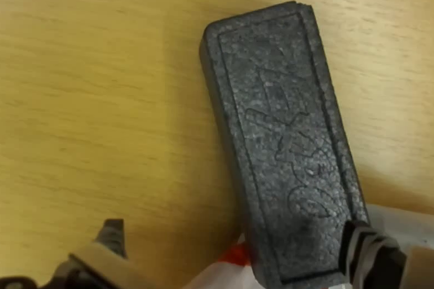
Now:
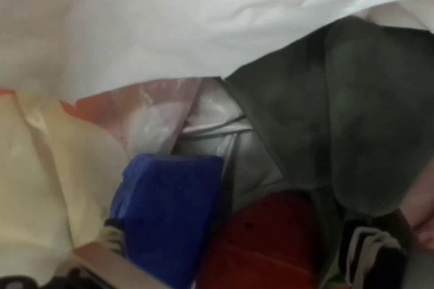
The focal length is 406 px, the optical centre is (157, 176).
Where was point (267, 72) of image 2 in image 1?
out of view
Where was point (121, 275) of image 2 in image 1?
on the gripper
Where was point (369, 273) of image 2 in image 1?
on the gripper
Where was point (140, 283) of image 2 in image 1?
on the gripper
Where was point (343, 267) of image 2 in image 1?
on the gripper
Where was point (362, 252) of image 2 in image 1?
on the gripper
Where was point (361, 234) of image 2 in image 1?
on the gripper
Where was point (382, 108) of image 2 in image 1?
out of view
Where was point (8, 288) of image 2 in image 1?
on the gripper
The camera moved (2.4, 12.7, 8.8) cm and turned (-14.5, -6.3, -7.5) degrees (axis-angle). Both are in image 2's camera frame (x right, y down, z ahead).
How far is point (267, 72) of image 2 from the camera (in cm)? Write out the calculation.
Same point in image 1: out of view, so can't triangulate
Depth by eye ≈ 18.2 cm
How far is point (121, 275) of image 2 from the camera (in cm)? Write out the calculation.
Same point in image 1: it moves with the camera, so can't triangulate
Depth by eye ≈ 10.5 cm
